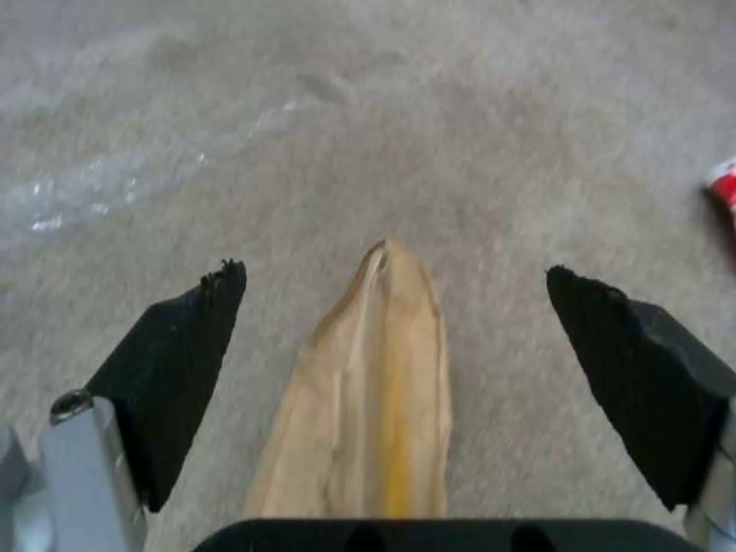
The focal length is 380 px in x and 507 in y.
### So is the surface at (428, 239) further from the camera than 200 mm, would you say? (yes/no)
yes

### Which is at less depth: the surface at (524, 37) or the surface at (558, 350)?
the surface at (558, 350)

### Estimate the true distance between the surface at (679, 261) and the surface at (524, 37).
approx. 280 mm

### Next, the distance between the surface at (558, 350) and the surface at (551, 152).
approx. 179 mm

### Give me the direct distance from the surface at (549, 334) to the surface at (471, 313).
approx. 58 mm

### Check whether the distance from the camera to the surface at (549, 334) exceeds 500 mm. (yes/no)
no

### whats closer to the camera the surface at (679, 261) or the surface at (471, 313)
the surface at (471, 313)

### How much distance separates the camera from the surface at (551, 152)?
approx. 375 mm

